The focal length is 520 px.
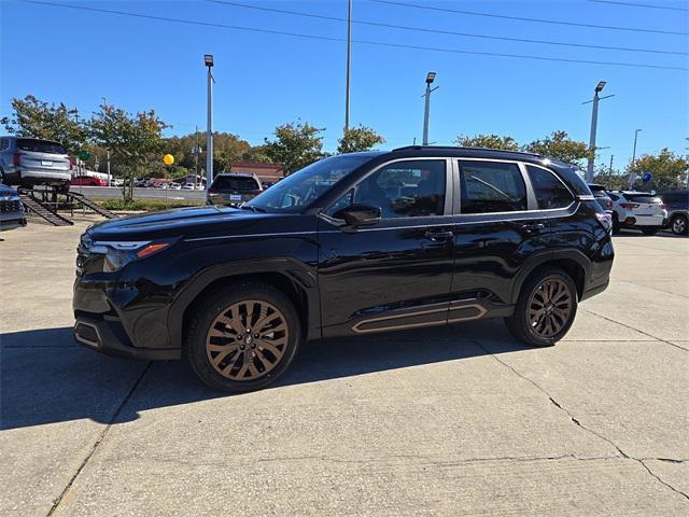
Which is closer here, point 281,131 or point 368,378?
point 368,378

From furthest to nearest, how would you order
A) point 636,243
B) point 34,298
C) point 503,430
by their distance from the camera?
point 636,243
point 34,298
point 503,430

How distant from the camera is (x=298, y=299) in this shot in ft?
13.0

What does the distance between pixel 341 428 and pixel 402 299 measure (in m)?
1.27

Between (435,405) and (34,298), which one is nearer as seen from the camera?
(435,405)

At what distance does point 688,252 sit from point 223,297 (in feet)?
49.2

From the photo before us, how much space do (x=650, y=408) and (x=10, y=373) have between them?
4946 mm

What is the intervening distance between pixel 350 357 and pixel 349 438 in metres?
1.47

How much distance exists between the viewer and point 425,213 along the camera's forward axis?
439 centimetres

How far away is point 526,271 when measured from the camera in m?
4.84

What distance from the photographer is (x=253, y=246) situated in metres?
3.71

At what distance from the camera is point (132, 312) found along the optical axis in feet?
11.5

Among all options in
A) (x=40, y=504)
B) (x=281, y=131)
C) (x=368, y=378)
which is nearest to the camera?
(x=40, y=504)

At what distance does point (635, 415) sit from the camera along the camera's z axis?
373 cm

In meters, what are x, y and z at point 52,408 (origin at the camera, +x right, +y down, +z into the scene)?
(-1.99, 1.02, 3.53)

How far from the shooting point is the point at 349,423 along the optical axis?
3.44 meters

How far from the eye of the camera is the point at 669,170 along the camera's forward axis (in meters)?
48.9

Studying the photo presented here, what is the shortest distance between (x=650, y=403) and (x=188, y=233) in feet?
12.0

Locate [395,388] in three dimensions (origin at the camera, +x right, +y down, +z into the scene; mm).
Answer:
(399, 1013, 4035)

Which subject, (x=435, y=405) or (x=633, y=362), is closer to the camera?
(x=435, y=405)

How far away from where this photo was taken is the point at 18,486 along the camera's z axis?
2660 mm

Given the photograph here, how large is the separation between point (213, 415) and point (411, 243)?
6.55ft

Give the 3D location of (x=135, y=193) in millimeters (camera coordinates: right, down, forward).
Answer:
(-16919, -5263, 41750)
